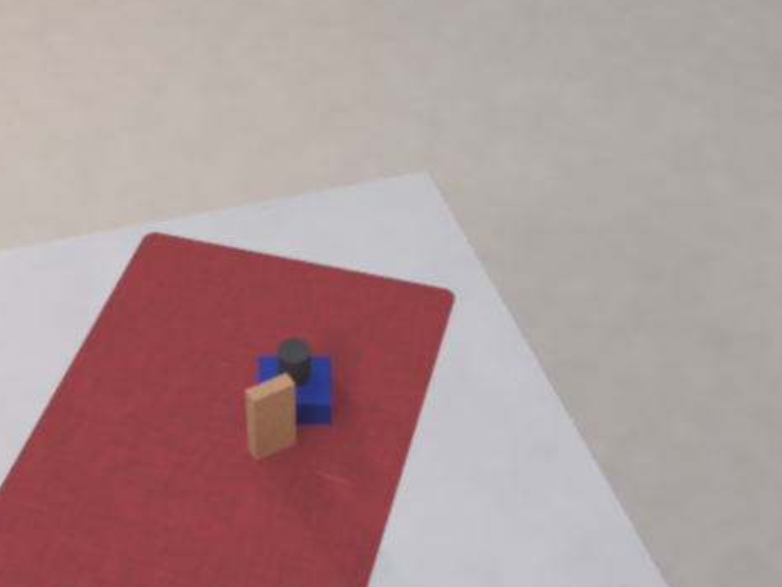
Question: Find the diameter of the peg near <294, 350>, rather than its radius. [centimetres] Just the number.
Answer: 2.8

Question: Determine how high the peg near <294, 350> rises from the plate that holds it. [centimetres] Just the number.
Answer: 3.0

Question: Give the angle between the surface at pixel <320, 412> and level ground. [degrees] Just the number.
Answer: 88

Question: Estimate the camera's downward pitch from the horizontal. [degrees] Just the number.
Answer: 43

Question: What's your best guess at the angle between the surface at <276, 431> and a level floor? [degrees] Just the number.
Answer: 90

